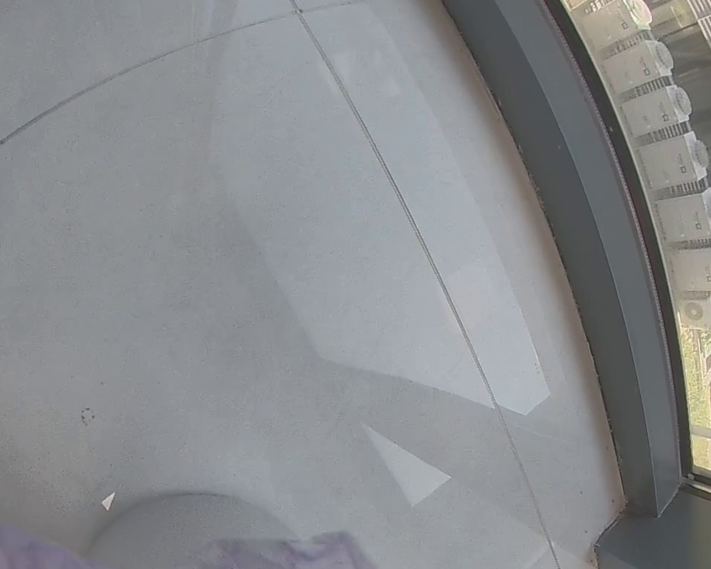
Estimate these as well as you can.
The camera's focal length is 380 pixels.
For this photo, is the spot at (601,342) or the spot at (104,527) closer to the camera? the spot at (104,527)
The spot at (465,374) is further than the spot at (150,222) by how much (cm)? 6.3cm
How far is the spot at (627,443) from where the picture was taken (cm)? 34.4cm
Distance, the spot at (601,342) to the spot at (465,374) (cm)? 16.1cm
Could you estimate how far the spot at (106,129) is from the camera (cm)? 23.8cm
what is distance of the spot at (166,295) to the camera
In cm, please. 24.0cm
